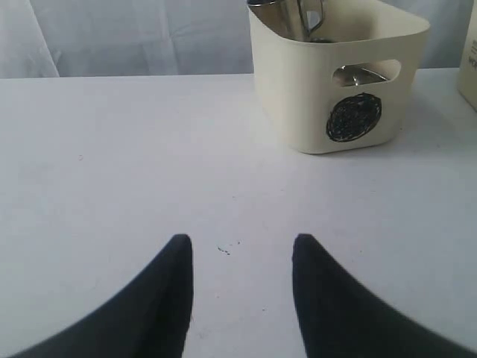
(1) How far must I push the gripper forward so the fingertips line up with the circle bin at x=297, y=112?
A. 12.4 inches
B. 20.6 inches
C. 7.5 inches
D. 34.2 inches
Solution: A
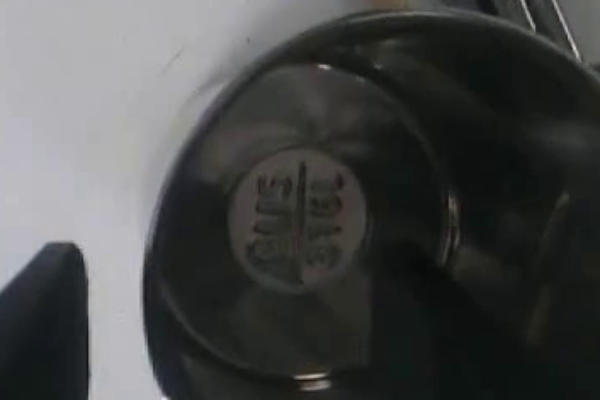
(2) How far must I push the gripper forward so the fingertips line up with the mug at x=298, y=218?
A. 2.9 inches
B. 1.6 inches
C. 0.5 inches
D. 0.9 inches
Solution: A
